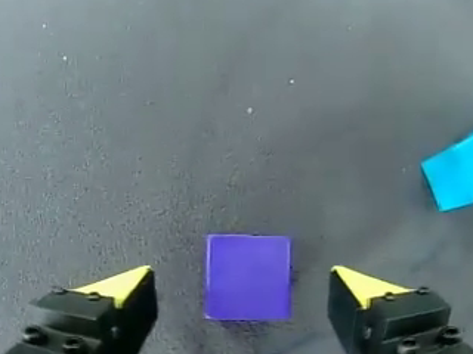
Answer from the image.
breadth of the purple cube - 2.9 cm
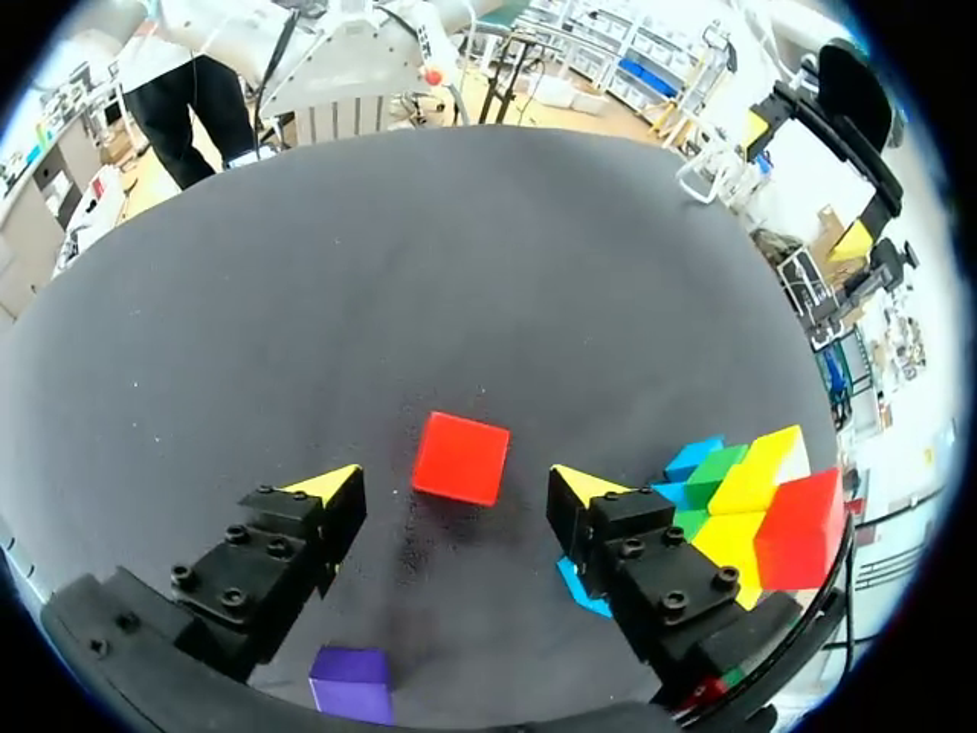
breadth of the loose red cube - 3.1 cm
